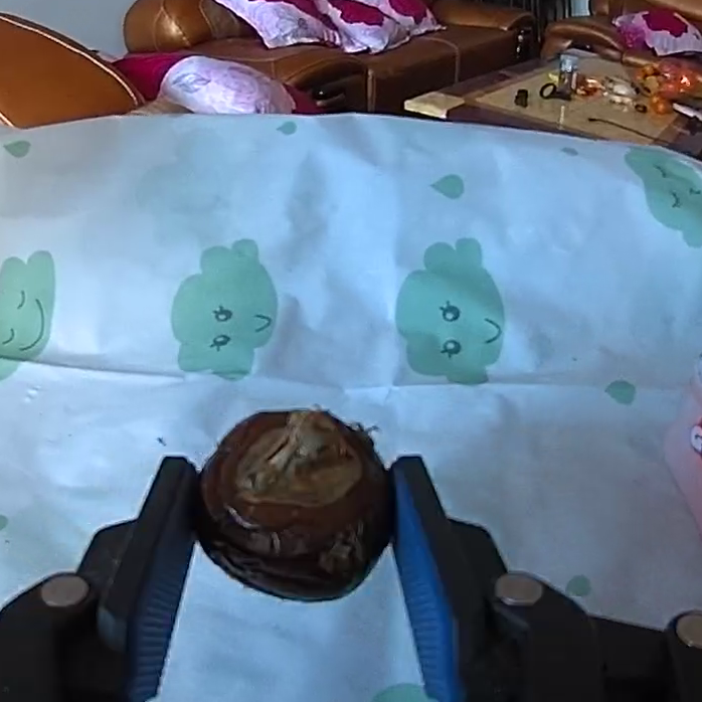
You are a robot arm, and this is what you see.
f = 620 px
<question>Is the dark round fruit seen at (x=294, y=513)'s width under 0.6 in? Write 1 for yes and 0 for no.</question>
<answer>0</answer>
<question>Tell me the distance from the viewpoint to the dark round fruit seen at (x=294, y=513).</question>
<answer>4.0 in.</answer>
